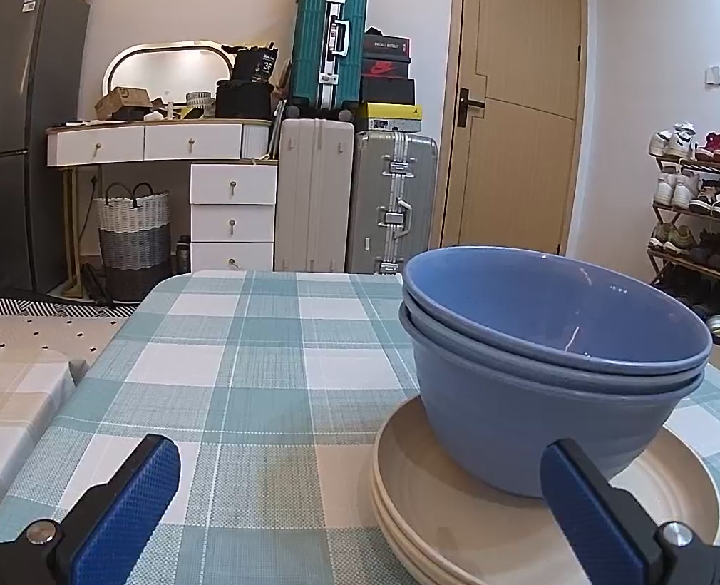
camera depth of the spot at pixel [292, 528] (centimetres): 24
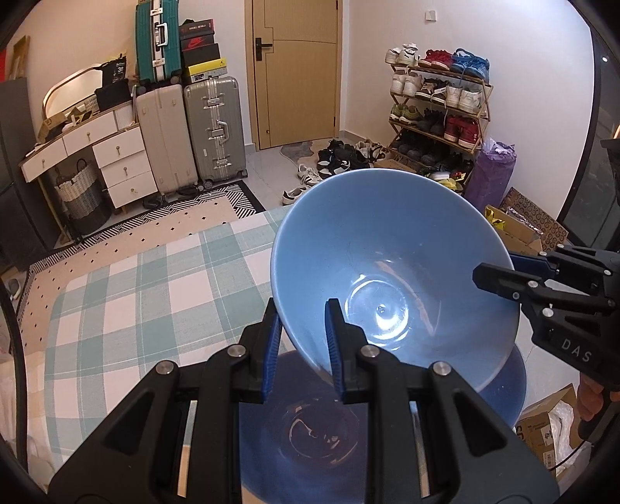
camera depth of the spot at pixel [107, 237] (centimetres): 148
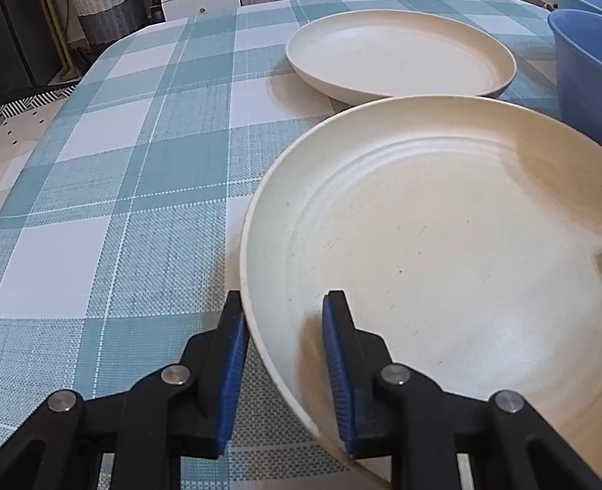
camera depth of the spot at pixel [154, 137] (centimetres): 32
